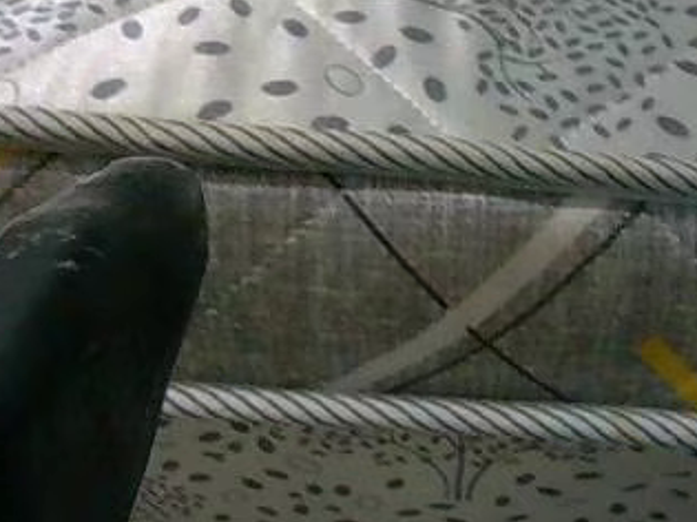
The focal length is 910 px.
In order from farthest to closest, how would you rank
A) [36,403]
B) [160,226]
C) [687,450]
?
[687,450]
[160,226]
[36,403]

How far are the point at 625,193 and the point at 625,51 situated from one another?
0.05 meters

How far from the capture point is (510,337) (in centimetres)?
22.6

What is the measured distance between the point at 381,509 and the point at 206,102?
0.494 ft

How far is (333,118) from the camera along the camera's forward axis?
0.22m

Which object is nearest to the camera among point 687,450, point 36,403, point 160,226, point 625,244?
point 36,403

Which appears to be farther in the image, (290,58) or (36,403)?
(290,58)

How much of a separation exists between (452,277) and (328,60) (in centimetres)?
6.4

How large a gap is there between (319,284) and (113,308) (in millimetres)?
145

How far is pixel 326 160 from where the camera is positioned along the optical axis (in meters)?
0.21

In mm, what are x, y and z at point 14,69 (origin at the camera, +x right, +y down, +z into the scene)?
(-83, -48, 229)

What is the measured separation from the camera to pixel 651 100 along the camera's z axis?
224 mm

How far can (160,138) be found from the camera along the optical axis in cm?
21.6

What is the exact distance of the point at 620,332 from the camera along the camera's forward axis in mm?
224

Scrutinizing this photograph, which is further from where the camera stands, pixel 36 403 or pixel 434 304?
pixel 434 304

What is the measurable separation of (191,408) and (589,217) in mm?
112

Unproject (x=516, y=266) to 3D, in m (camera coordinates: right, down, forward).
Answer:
(0.040, 0.001, 0.216)

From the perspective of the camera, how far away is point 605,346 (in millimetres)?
226

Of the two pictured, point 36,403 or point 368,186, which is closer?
point 36,403

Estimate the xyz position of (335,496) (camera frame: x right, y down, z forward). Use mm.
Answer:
(-4, 73, 296)

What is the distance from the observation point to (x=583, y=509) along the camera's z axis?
0.29 meters

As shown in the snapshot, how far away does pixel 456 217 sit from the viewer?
0.21 meters

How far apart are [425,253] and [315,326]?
0.03 meters
